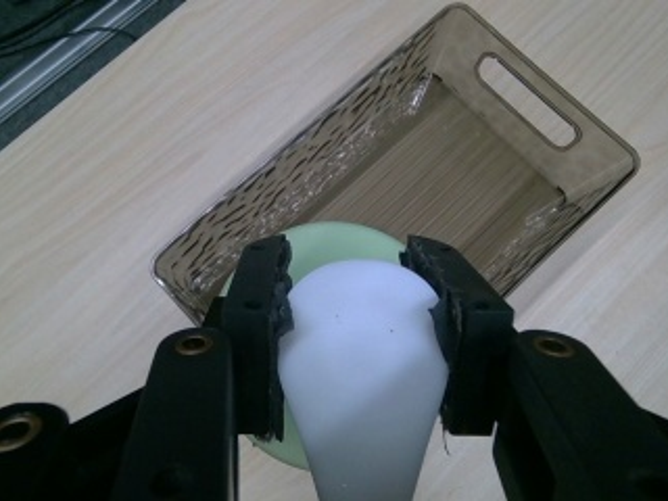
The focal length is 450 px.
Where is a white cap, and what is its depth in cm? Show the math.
Position in the image: (362, 353)
Edges: (280, 379), (445, 379)
Size in pixels = 445 - 280 = 165 px
Actual size ≈ 3.1 cm
Depth = focal length * actual size / size in pixels = 450 * 3.1 / 165 = 8.5 cm
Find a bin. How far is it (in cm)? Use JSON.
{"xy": [600, 140], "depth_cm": 28.2}
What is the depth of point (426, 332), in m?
0.087
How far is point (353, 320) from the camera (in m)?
0.089
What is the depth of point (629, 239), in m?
0.336
